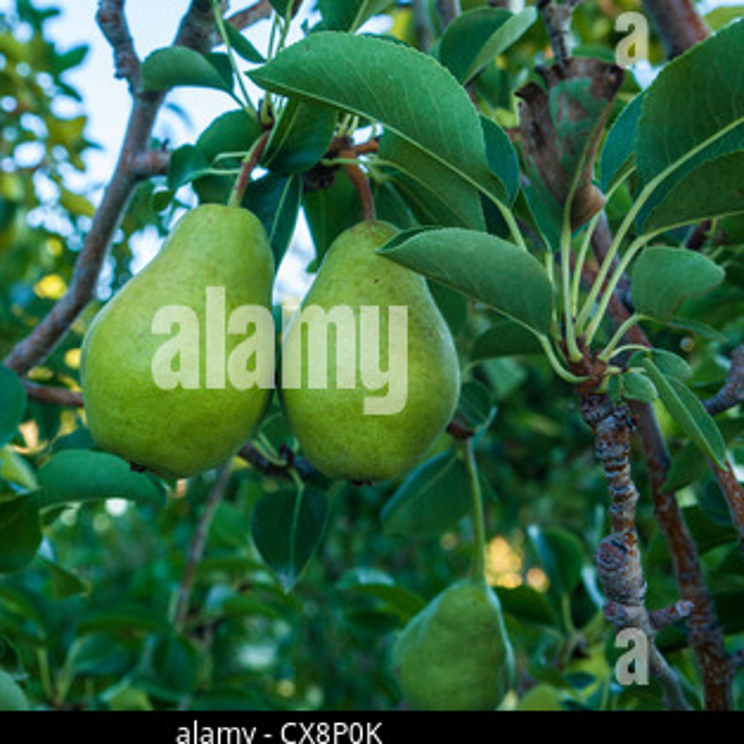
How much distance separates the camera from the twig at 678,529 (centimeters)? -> Approximately 58 centimeters.
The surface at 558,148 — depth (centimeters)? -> Approximately 45 centimeters.
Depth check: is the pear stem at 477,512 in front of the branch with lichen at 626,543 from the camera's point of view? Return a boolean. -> False
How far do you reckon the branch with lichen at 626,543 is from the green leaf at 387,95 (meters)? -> Approximately 0.16 meters.
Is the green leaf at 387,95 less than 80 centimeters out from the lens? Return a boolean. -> True
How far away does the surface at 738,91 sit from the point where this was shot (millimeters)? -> Approximately 443 millimeters.
